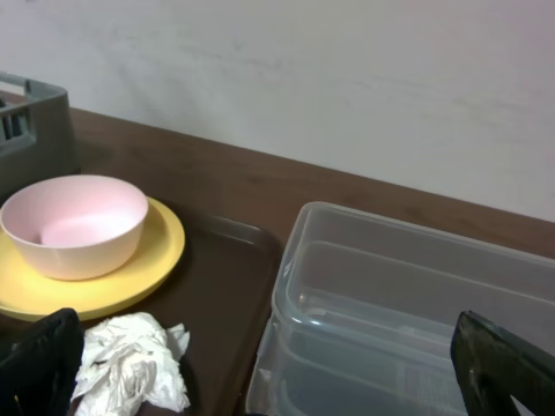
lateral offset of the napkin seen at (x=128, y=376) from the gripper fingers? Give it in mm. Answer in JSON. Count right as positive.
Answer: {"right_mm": -82}
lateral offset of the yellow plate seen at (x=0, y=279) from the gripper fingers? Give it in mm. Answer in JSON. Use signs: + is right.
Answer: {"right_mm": -215}
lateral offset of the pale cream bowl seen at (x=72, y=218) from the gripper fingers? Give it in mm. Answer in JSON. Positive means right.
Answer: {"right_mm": -187}
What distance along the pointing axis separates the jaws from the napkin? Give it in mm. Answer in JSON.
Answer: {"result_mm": 91}
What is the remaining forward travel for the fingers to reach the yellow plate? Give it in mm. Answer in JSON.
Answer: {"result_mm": 178}
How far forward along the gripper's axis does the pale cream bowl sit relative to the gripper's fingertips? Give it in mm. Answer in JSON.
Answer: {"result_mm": 253}
